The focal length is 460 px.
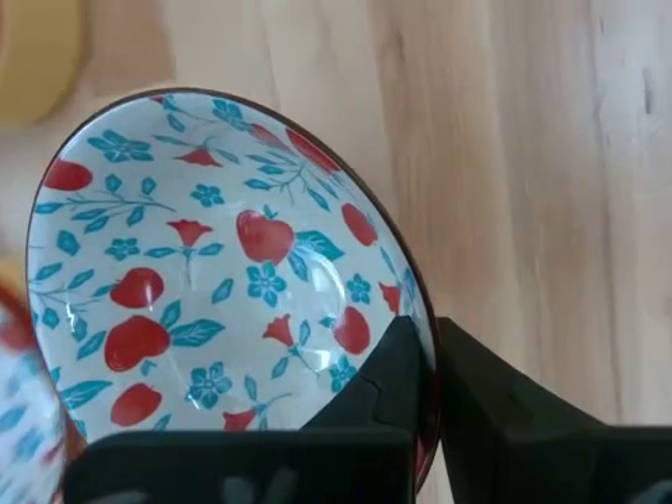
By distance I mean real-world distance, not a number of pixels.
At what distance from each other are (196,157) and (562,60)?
0.420 feet

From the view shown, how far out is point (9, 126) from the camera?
0.209 m

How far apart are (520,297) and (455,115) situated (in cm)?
7.6

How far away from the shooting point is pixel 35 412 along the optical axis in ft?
0.816

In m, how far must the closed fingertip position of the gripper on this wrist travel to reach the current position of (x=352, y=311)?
0.029

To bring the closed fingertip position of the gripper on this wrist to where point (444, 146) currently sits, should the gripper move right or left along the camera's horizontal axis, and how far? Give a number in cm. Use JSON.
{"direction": "right", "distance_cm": 2.1}

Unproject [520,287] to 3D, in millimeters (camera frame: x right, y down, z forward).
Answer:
(73, 14, 175)

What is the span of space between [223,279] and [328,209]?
0.046 metres

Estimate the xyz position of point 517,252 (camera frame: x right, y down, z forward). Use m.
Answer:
(0.071, 0.000, 0.173)

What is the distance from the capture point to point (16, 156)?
0.793 ft

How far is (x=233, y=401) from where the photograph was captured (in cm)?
14.9

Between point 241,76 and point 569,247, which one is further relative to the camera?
point 241,76

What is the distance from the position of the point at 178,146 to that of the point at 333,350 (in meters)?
0.073

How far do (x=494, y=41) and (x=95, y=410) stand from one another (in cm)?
18.1

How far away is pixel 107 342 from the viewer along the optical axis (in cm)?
14.9

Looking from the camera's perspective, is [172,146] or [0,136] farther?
[0,136]

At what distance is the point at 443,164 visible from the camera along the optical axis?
17.5 centimetres

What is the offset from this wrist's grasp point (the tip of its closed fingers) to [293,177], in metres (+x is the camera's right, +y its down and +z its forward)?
(-0.032, -0.040, 0.019)

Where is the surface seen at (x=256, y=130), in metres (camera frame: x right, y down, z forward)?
(-0.019, -0.029, 0.113)

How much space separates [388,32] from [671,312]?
15.0cm

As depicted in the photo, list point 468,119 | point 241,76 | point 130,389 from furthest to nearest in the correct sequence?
point 241,76 → point 468,119 → point 130,389

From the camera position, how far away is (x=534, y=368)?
17.9cm

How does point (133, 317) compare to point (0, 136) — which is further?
point (0, 136)

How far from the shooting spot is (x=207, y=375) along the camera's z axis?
15.2 cm

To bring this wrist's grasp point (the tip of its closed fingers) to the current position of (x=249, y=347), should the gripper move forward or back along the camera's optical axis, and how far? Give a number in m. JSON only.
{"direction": "forward", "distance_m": 0.043}

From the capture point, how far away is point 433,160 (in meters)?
0.176

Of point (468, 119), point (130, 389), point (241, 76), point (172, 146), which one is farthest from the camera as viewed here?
point (241, 76)
